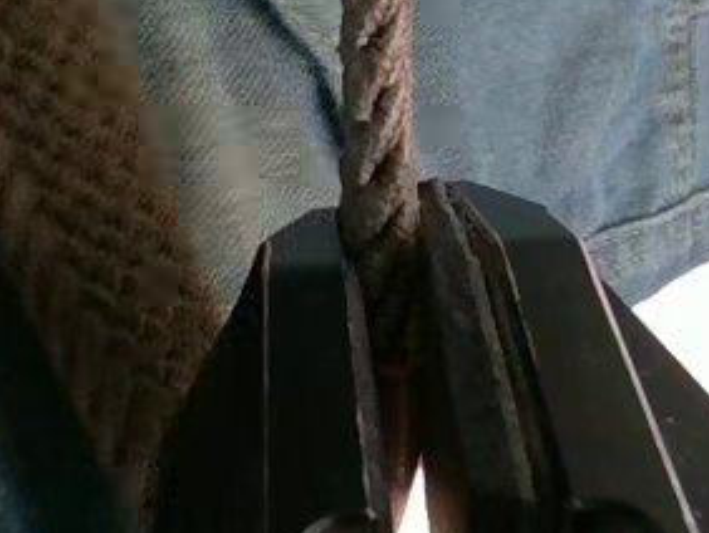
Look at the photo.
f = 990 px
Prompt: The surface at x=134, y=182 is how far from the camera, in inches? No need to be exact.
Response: 4 inches

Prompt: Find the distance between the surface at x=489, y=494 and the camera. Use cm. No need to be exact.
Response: 6 centimetres

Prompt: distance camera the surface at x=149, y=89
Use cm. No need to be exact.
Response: 13 centimetres

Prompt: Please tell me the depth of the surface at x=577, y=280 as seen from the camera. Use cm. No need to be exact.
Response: 8 centimetres

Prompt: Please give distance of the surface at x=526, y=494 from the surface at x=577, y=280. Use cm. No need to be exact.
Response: 2 centimetres

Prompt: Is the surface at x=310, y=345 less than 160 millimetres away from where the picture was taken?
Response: yes

